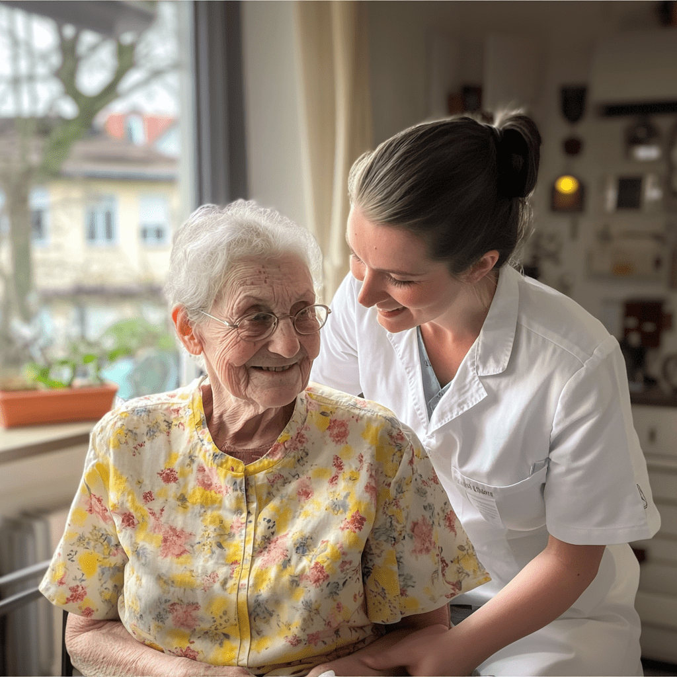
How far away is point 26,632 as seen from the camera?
1.97m

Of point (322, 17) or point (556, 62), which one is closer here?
point (322, 17)

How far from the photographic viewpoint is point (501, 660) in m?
1.26

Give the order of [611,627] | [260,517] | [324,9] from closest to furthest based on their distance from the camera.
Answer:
[260,517] → [611,627] → [324,9]

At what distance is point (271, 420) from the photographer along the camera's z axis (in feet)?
3.75

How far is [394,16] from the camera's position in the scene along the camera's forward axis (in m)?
2.94

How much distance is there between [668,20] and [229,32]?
1809mm

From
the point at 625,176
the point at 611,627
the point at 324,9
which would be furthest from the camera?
the point at 625,176

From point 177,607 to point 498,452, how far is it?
618 mm

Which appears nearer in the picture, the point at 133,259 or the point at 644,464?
the point at 644,464

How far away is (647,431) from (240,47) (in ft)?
6.83

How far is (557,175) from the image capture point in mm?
3023

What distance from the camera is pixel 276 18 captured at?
97.2 inches

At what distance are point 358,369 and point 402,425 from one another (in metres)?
0.45

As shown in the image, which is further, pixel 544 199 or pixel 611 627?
pixel 544 199

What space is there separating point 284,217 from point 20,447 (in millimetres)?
1062

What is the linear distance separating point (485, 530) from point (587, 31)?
8.23 ft

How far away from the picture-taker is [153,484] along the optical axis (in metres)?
1.10

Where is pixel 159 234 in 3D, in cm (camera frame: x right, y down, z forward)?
(-64, -37, 240)

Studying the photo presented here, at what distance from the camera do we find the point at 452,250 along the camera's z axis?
1.15m

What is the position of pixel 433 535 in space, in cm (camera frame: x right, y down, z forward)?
(15, 32, 108)

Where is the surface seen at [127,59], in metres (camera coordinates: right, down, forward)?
(-0.70, -0.93, 2.25)

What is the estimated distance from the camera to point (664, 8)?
2.82 metres
